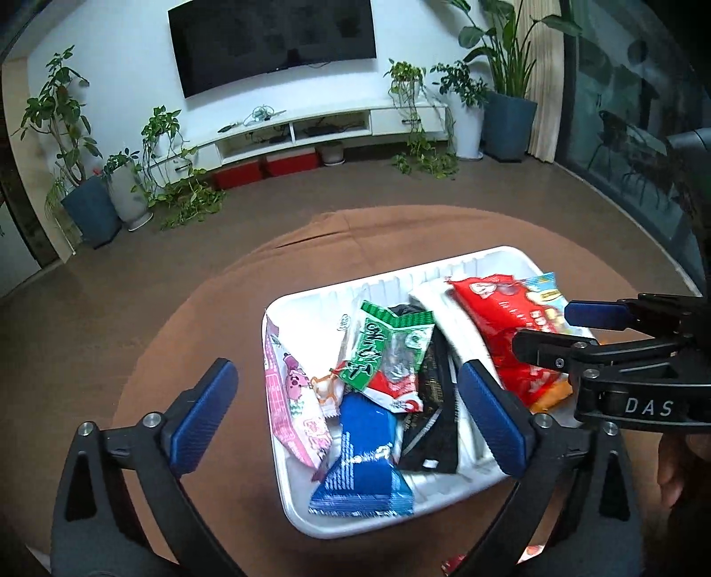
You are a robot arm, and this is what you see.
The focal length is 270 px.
Question: Give me the range from the camera to the black packet. Use inches. Format: JSON
Answer: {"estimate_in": 6.0}

Question: Work out how far the blue packet at (364, 461) is from the camera's viewpoint. Use inches. Format: JSON
Answer: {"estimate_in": 5.0}

Question: At which pixel can you see a white tray, and how far away, in inches? Format: JSON
Answer: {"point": [284, 306], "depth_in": 8.6}

